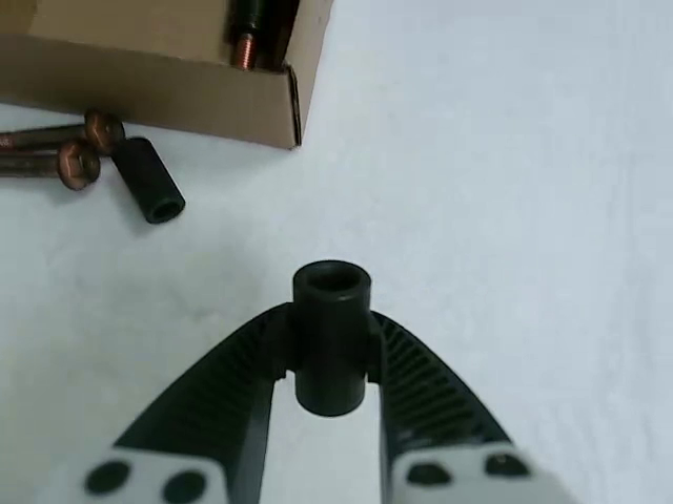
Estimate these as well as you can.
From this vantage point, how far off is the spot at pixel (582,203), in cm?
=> 22.0 cm
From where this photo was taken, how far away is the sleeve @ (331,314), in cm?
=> 11.7 cm
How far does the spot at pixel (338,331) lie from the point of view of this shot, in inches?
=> 4.7 in
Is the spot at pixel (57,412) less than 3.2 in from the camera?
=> no
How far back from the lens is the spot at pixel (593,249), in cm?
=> 21.3 cm
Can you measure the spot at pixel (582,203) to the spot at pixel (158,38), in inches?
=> 8.7 in
